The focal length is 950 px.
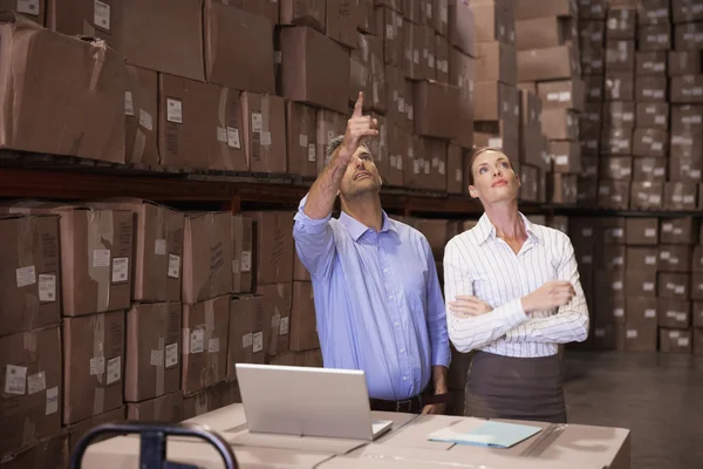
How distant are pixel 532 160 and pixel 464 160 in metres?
1.48

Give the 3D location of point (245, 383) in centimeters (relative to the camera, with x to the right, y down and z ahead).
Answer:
(-27, 37, 238)

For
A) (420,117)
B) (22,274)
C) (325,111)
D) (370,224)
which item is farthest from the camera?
(420,117)

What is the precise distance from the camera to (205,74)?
13.3 feet

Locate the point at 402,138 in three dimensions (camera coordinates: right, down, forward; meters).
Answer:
(0.33, -0.63, 6.25)

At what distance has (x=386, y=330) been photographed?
10.8 feet

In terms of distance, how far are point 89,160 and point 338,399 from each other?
136cm

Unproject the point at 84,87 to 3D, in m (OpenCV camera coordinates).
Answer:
(-0.85, -0.47, 3.02)

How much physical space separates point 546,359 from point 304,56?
7.37ft

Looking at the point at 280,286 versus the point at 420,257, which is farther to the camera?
the point at 280,286

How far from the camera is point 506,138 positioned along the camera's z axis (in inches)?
315

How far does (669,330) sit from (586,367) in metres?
1.69

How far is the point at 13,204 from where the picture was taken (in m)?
3.16

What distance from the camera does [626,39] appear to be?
1107 cm

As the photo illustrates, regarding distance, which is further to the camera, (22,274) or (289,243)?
(289,243)

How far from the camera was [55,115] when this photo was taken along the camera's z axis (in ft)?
9.53

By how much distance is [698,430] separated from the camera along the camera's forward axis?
687 cm

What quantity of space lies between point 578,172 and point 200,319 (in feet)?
24.1

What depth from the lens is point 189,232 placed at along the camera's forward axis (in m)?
3.84

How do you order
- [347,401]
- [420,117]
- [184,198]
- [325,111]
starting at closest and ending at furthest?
[347,401] < [184,198] < [325,111] < [420,117]

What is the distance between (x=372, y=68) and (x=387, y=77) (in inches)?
12.2

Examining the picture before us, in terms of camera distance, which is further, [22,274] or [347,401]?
[22,274]

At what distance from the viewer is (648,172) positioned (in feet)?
36.3
